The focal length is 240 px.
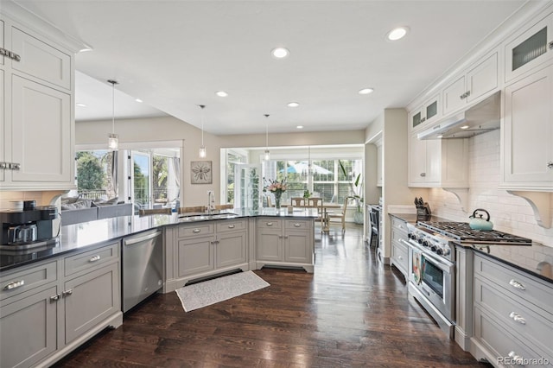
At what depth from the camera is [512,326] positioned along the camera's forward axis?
61.6 inches

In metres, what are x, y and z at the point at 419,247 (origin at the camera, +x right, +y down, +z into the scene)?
(1.61, 0.72, 2.66)

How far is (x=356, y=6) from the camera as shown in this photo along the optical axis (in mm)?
1673

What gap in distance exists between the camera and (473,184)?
286 cm

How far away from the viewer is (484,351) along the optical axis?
5.92 feet

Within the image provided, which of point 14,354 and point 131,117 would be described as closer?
point 14,354

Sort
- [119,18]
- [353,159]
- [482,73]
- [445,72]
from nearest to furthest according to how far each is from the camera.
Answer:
[119,18] < [482,73] < [445,72] < [353,159]

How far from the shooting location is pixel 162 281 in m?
3.04

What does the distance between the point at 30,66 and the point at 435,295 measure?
13.2 ft

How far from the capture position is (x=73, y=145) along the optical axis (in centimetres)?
217

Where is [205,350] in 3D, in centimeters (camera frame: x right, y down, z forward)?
(-61, 141, 201)

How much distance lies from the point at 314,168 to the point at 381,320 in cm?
671

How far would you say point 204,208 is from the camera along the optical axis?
14.1 feet

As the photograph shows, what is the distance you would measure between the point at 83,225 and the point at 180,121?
396cm

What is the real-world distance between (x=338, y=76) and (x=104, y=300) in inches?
132

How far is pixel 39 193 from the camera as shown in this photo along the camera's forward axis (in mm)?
2135

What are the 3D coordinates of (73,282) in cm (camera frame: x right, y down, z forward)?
(-160, 77, 186)

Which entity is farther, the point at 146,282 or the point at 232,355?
the point at 146,282

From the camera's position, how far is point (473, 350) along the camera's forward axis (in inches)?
75.4

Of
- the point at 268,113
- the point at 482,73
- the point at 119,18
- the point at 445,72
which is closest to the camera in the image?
the point at 119,18

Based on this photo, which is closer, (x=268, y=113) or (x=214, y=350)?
(x=214, y=350)

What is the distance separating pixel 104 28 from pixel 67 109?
0.77 meters

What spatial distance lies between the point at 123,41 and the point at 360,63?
2288 mm
